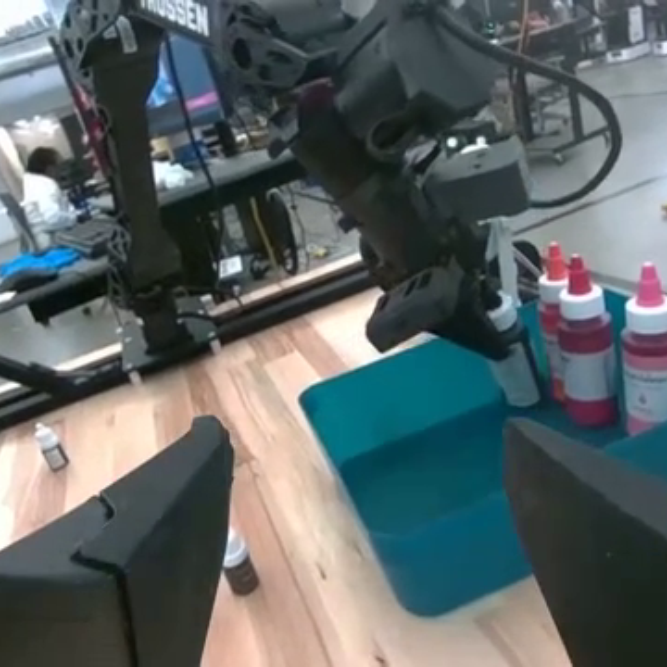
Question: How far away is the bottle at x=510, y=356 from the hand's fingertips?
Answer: The Euclidean distance from the gripper fingertips to the bottle at x=510, y=356 is 34.3 centimeters.

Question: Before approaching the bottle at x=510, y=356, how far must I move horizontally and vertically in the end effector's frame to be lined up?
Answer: The sideways and vertical offset from the gripper's axis to the bottle at x=510, y=356 is 13.1 centimeters to the right and 10.8 centimeters down.

